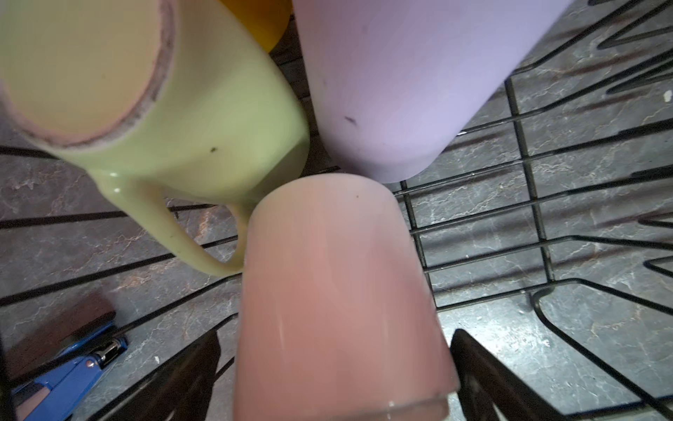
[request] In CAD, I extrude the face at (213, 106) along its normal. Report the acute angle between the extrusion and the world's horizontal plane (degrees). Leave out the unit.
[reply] 14
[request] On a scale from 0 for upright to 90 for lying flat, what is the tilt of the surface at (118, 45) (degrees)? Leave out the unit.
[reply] 88
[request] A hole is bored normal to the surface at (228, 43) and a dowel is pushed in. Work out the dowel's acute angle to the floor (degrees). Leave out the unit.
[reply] 12
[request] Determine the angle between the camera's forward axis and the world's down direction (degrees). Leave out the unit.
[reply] 4
